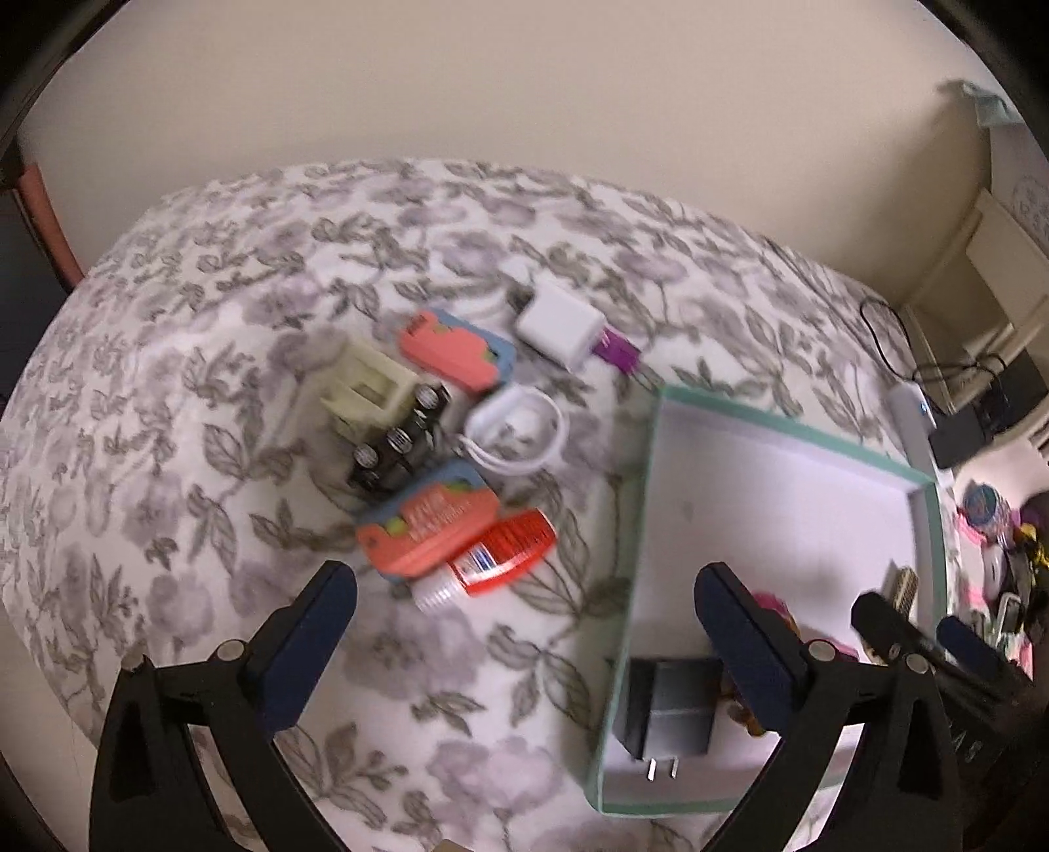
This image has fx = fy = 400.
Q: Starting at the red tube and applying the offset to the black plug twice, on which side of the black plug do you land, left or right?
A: right
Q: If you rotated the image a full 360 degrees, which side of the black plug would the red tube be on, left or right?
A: left
